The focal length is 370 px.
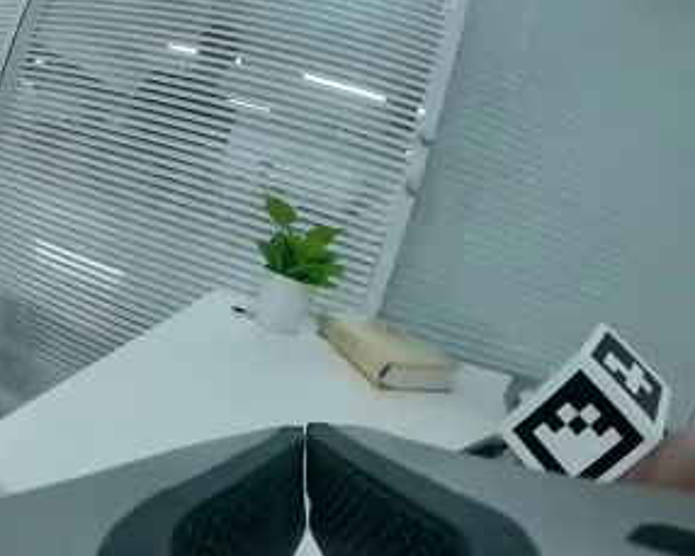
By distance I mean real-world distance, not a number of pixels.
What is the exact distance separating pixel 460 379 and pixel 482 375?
0.104 m

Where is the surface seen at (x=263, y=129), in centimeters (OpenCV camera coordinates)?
(-17.0, -30.8, 70.7)

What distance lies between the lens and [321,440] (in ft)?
0.322

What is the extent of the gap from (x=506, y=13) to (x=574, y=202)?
461mm

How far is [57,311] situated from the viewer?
733 millimetres

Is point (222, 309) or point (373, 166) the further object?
point (373, 166)

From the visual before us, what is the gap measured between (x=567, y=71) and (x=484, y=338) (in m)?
0.648

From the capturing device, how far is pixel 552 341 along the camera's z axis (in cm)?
80.8

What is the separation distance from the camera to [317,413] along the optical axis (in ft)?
1.262

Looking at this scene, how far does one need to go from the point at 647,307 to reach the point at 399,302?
2.161 ft

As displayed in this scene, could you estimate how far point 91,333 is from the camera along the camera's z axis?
745 mm

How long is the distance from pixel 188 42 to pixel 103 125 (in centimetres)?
27.1

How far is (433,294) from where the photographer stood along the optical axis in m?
0.778

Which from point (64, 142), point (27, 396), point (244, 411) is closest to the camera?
point (244, 411)

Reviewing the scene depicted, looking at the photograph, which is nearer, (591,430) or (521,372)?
(591,430)

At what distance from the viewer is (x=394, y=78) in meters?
0.706

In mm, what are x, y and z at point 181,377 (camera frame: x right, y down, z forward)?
(-171, 106, 352)

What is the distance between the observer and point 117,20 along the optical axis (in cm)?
64.6

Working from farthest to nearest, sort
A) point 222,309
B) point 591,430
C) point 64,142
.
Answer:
1. point 64,142
2. point 222,309
3. point 591,430

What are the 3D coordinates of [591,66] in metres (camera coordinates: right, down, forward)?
(0.597, -0.494, 0.727)

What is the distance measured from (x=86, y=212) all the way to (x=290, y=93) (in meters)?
0.537

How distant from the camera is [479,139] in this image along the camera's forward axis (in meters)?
0.737

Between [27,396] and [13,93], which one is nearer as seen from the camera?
[13,93]
